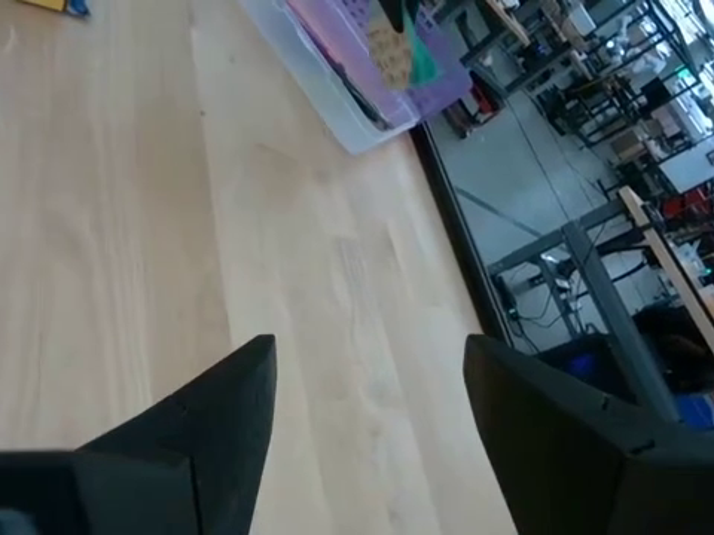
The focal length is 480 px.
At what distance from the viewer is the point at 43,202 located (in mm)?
213

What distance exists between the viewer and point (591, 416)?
70 mm

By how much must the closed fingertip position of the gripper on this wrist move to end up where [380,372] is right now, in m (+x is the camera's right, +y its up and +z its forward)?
(0.013, -0.054, 0.230)

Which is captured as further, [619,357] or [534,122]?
[534,122]

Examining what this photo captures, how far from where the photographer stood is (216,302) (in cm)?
26.2

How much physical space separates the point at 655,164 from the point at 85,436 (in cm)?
574.3

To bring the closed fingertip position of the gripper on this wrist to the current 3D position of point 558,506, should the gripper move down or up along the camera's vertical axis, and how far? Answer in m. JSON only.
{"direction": "down", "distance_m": 0.017}

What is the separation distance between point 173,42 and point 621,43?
223.83 inches

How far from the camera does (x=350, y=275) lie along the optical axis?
1.208ft

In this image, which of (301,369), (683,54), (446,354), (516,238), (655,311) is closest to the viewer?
(301,369)

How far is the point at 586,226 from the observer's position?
2609 millimetres

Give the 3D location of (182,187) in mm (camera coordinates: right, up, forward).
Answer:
(-105, 47, 282)

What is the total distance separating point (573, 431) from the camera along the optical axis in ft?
0.23

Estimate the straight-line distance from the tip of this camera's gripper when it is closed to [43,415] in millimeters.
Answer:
145

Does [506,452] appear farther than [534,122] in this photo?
No

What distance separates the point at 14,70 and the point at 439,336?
35.0 cm

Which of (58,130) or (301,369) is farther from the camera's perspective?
(301,369)

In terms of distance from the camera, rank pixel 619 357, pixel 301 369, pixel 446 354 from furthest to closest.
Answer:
pixel 619 357 > pixel 446 354 > pixel 301 369

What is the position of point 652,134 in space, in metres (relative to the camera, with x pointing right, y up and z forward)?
(2.890, 1.307, 4.923)

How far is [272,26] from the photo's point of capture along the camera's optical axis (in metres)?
0.43

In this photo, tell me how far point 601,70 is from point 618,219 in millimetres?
3207

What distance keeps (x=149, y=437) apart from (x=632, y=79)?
231.37 inches

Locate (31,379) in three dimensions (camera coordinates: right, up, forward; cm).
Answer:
(-12.7, -4.4, 17.8)

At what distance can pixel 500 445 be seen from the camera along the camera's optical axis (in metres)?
0.09

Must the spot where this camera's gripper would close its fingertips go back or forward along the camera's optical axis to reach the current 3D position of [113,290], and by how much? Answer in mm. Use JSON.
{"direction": "forward", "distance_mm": 111}

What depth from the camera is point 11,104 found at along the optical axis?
0.734 feet

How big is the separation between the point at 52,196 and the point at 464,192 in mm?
3070
